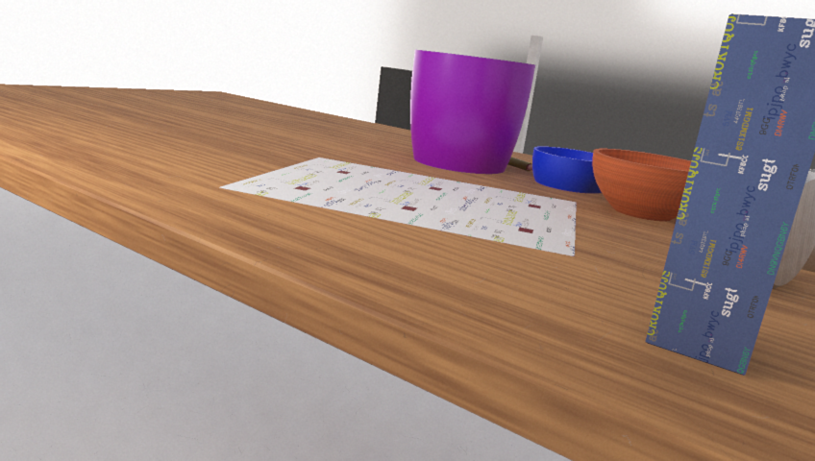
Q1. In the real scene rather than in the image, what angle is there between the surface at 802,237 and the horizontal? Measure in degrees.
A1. approx. 90°

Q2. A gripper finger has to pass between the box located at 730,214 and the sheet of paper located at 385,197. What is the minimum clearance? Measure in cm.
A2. approx. 10.8 cm

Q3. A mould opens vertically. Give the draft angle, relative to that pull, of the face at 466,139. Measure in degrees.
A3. approx. 10°

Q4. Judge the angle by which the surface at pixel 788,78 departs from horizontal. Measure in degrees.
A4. approx. 90°

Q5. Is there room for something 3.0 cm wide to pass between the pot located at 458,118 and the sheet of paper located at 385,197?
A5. yes

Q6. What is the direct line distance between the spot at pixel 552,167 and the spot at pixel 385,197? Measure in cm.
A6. approx. 23.8 cm

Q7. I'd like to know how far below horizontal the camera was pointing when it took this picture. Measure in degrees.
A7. approx. 16°

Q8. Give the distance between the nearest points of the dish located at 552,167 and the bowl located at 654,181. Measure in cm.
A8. approx. 1.7 cm

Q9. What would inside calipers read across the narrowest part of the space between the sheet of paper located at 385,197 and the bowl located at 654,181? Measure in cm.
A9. approx. 2.7 cm

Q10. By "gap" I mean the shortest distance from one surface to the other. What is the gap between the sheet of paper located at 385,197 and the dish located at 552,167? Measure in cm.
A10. approx. 5.5 cm

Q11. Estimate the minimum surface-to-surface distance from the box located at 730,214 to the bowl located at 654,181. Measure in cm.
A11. approx. 24.8 cm

